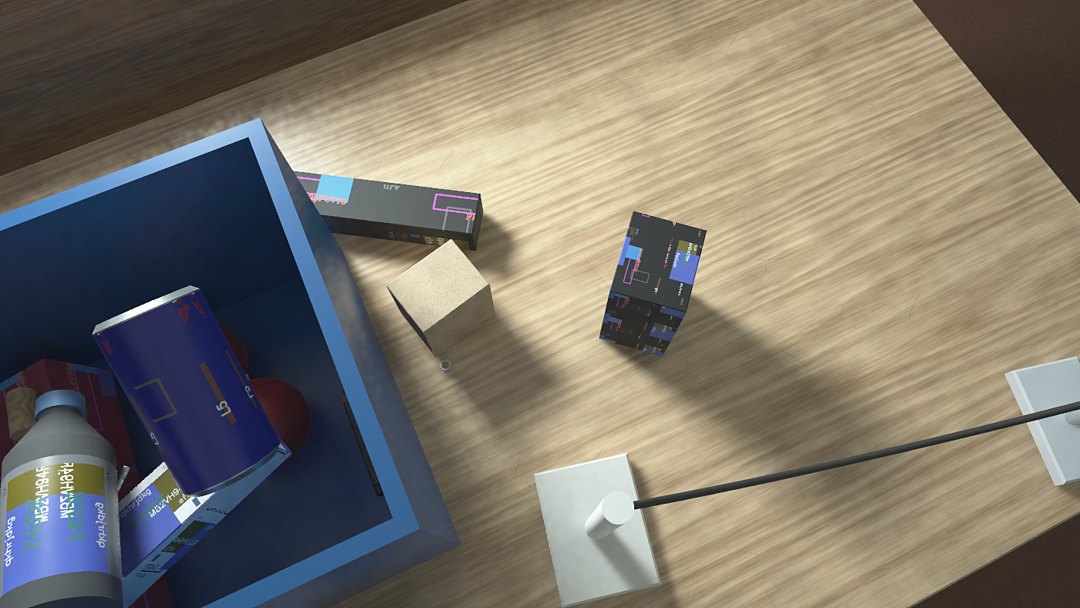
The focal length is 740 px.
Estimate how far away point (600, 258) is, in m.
0.71
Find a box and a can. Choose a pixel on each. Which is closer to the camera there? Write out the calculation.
Box: at (395, 210), depth: about 68.6 cm
Can: at (189, 391), depth: about 44.4 cm
Comparison: 44.4 < 68.6
Closer to the camera: can
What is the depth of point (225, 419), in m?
0.45
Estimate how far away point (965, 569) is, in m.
0.61
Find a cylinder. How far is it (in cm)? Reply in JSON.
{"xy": [21, 411], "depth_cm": 55.6}
